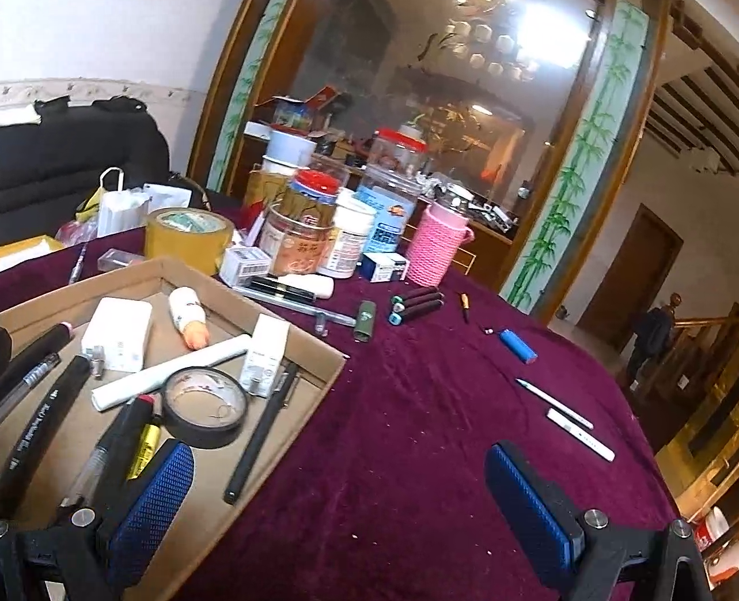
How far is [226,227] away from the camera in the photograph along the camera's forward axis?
1.287ft

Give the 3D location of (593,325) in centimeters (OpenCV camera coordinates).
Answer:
(321.9, 27.0, 433.1)

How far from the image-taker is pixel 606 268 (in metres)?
4.063

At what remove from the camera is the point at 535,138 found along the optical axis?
1.234 meters

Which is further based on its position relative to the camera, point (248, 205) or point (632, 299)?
point (632, 299)

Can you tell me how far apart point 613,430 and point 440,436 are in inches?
15.44

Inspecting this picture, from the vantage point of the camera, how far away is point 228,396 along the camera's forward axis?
0.731 ft

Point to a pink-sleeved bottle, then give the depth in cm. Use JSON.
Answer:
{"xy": [436, 247], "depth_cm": 59.1}

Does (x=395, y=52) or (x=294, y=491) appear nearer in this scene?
(x=294, y=491)

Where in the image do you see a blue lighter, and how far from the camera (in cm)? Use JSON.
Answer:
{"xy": [516, 343], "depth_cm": 54.7}

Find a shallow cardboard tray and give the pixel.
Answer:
(321, 384)

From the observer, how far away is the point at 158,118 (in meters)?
1.336

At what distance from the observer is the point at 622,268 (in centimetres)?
399.0

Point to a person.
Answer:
(649, 339)

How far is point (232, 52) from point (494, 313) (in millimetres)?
1608

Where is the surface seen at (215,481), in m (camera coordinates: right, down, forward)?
(-0.087, 0.102, 0.169)

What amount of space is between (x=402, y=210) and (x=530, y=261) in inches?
41.30

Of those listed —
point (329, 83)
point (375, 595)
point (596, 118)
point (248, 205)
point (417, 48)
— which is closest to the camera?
point (375, 595)

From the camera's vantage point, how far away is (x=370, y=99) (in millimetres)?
1377

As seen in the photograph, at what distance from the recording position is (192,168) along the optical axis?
1513mm

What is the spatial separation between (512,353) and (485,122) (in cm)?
112.7
